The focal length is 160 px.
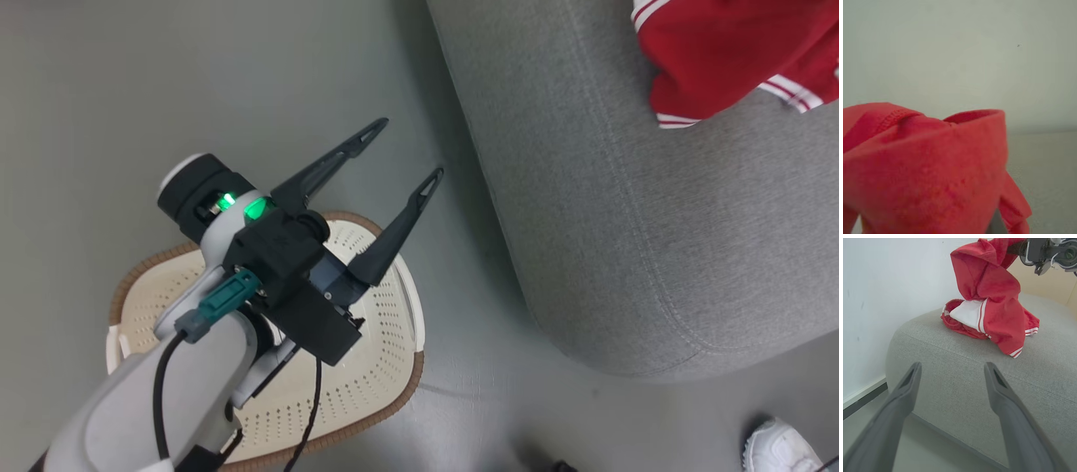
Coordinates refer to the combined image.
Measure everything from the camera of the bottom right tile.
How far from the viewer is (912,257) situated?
52.6cm

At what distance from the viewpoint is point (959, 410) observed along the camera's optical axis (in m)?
0.343

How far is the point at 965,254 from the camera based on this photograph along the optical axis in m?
0.276

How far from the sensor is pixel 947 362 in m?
0.337

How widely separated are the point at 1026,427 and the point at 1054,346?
0.360 meters

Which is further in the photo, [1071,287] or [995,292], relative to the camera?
[1071,287]

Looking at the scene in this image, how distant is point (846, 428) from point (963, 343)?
0.447 meters

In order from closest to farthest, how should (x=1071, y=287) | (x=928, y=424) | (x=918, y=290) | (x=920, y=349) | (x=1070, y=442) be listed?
(x=1070, y=442)
(x=920, y=349)
(x=928, y=424)
(x=918, y=290)
(x=1071, y=287)

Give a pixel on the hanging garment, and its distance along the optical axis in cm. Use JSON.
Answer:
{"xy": [993, 287], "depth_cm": 30.3}

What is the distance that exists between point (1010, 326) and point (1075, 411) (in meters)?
0.192

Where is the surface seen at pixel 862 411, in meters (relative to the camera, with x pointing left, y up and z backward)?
(0.332, -0.193, -0.504)

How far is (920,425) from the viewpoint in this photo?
50.2 cm

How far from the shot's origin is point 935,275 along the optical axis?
66.3 cm

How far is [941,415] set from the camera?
375mm

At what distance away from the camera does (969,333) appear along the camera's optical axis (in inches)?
14.32

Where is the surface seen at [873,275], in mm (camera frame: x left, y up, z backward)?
(237, 220, -422)

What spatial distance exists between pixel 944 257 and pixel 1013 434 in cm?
76.1

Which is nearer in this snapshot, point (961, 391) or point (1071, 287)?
point (961, 391)

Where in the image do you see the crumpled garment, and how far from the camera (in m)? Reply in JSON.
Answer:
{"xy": [957, 319], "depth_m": 0.348}
